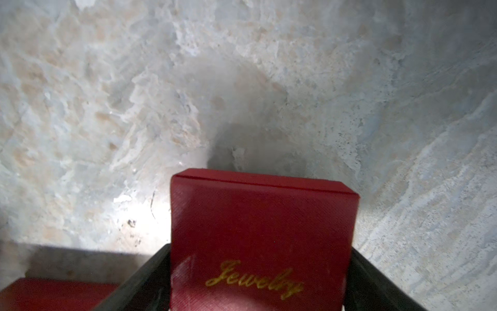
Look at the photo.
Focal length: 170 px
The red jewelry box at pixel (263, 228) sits 2.8 cm from the gripper's fingertips.
